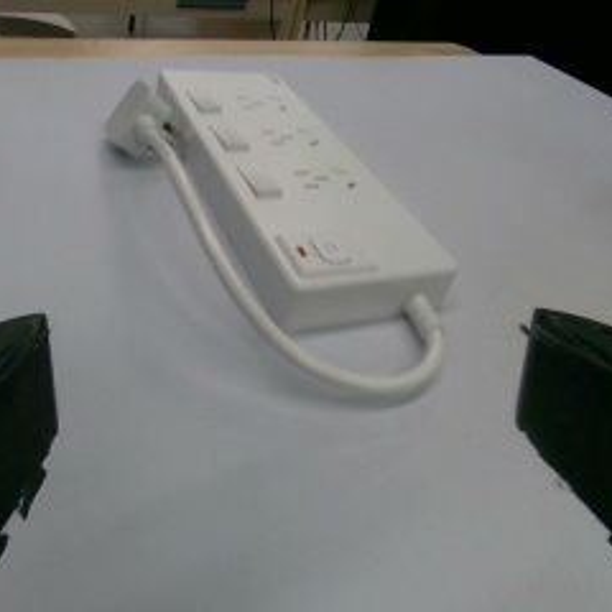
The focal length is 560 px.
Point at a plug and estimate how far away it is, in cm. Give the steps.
Position in the image: (138, 108)
Edge pixels: (125, 151), (152, 96)
Span in the image = √((152 - 125)² + (151 - 96)²) = 61 px
Actual span ≈ 3.2 cm
Distance from the camera = focal length × actual span / span in the image = 560 × 3.2 / 61 = 29.4 cm
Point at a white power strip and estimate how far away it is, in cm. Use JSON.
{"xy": [337, 253], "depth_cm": 23.4}
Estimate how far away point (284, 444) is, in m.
0.191
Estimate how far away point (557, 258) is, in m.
0.314
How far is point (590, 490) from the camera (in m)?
0.078
